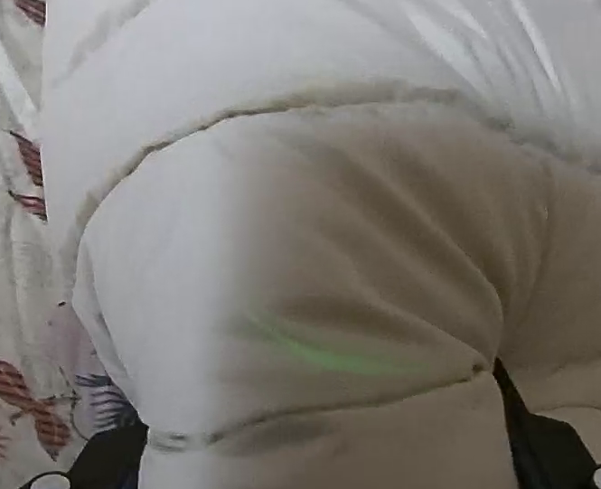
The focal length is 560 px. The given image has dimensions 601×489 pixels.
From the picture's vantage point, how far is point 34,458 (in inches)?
4.25

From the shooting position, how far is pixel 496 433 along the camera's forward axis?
8.8cm

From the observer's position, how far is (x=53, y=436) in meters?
0.113

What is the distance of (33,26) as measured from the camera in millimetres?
157

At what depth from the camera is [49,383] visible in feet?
0.390

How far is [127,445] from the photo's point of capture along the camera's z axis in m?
0.091

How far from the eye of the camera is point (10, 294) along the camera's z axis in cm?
12.2

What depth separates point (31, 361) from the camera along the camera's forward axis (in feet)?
0.388
